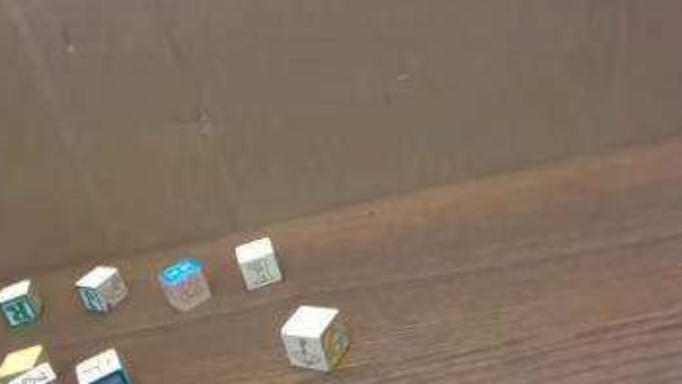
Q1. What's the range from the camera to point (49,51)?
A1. About 59.4 cm.

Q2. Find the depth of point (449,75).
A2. About 59.4 cm.

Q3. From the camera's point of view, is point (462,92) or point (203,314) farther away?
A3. Point (462,92).

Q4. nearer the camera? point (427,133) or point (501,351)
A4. Point (501,351).

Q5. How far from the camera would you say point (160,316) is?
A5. About 52.8 cm.

